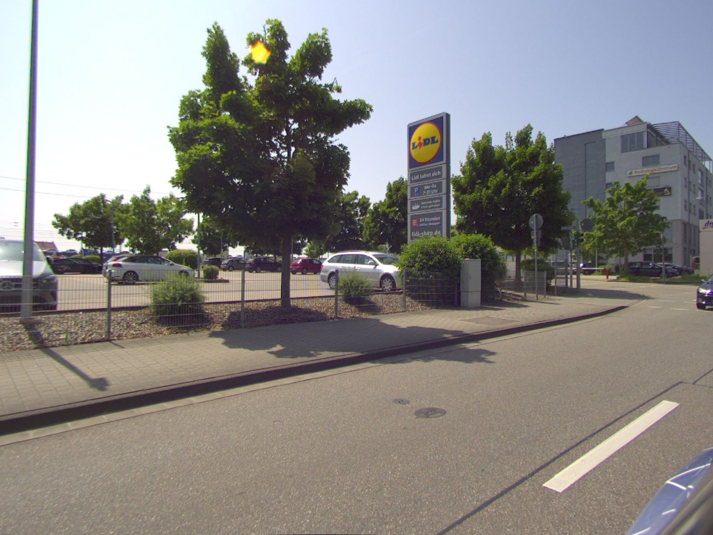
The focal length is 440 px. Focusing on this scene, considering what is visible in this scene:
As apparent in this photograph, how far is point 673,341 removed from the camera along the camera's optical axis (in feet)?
29.9

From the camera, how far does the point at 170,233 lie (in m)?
29.2

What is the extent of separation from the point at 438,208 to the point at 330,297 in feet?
29.3

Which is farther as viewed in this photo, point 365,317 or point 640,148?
point 640,148

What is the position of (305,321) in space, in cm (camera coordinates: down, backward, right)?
(115, -978, -114)

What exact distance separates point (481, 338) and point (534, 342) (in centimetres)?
96

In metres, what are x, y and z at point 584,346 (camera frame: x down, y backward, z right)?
(1.38, -8.37, 4.13)

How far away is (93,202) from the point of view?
4049 cm

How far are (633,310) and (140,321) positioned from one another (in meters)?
14.5

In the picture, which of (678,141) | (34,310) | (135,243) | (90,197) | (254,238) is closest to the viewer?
(34,310)

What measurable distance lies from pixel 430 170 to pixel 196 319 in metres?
13.6

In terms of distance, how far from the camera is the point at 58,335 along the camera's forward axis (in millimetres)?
6805

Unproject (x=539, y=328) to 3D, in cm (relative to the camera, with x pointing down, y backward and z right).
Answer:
(135, -1057, 422)

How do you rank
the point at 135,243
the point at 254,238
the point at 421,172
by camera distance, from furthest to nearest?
the point at 135,243 → the point at 421,172 → the point at 254,238

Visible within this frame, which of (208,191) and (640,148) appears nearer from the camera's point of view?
(208,191)

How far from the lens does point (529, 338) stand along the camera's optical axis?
9.10 metres

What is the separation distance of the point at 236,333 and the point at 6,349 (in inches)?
136

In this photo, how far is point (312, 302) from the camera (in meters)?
11.2

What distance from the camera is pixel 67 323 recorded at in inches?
286

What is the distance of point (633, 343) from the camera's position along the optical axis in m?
8.96

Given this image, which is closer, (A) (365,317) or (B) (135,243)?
(A) (365,317)

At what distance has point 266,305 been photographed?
34.0 ft

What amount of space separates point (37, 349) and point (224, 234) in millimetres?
4472
